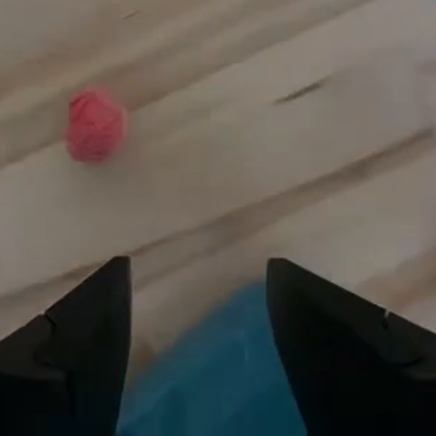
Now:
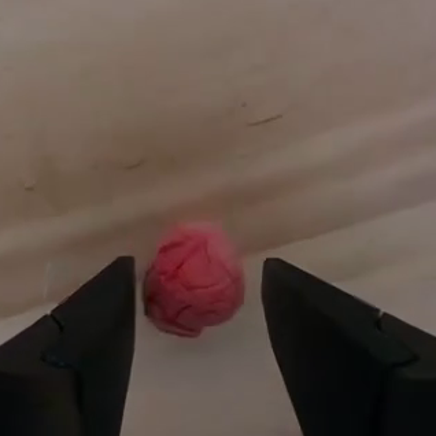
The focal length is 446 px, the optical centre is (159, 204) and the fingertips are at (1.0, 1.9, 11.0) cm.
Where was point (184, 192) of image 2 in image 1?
[83, 71]
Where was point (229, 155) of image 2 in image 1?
[109, 42]
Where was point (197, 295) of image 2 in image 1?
[94, 127]
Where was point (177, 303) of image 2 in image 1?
[82, 136]
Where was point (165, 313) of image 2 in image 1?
[76, 145]
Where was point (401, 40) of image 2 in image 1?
out of view
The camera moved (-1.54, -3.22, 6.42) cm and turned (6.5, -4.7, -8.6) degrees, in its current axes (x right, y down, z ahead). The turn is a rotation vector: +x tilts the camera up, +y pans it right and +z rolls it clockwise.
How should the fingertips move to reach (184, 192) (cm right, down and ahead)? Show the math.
Match in image 1: (83, 71)
Lens distortion: small
With the camera's turn undone = (83, 71) rotated by (-6.5, 4.7, 8.6) degrees = (138, 119)
Shift in y = 119 - 192 = -73 px
Pixels from centre = 119 - 204 = -85 px
Depth = (focal length * move down - pixels from centre * move ahead) / shift = (446 * (-3.22) - (-85) * 6.42) / (-73) = (-1436.12 - (-545.7)) / (-73) = -890.42 / (-73) = 12.2 cm
Right of the camera = (x - centre x) * depth / focal length = (184 - 159) * 12.2 / 446 = 0.7 cm
Down from the camera = (y - centre y) * depth / focal length = (192 - 204) * 12.2 / 446 = -0.3 cm
Offset = (right, down, depth) - fingertips = (0.7, -0.3, 12.2) - (1.0, 1.9, 11.0) = (-0.3, -2.2, 1.2) cm
Would the fingertips close on that exact spot? no
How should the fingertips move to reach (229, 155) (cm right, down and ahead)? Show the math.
Match in image 1: (109, 42)
Lens distortion: small
With the camera's turn undone = (109, 42) rotated by (-6.5, 4.7, 8.6) degrees = (167, 95)
Shift in x = 167 - 229 = -62 px
Pixels from centre = 167 - 159 = 8 px
Depth = (focal length * move right - pixels from centre * move ahead) / shift = (446 * (-1.54) - 8 * 6.42) / (-62) = (-686.84 - 51.36) / (-62) = -738.2 / (-62) = 11.9 cm
Right of the camera = (x - centre x) * depth / focal length = (229 - 159) * 11.9 / 446 = 1.9 cm
Down from the camera = (y - centre y) * depth / focal length = (155 - 204) * 11.9 / 446 = -1.3 cm
Offset = (right, down, depth) - fingertips = (1.9, -1.3, 11.9) - (1.0, 1.9, 11.0) = (0.9, -3.2, 0.9) cm
Would the fingertips close on that exact spot? no
